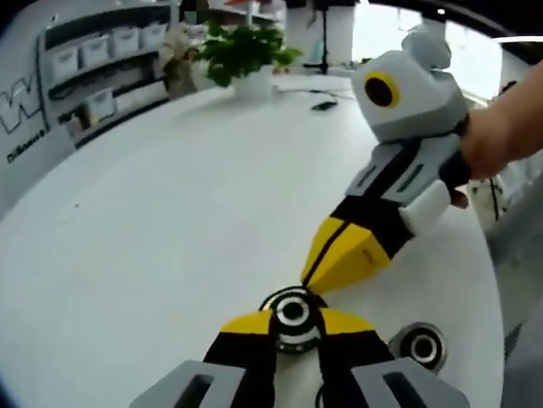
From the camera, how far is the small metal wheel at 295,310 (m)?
Around 0.119 m

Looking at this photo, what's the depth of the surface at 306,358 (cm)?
Around 11.1 cm

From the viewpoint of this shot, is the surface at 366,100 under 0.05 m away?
No

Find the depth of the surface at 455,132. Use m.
Around 0.102 m

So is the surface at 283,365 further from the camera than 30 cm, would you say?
No

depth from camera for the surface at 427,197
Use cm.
Around 9.0 cm

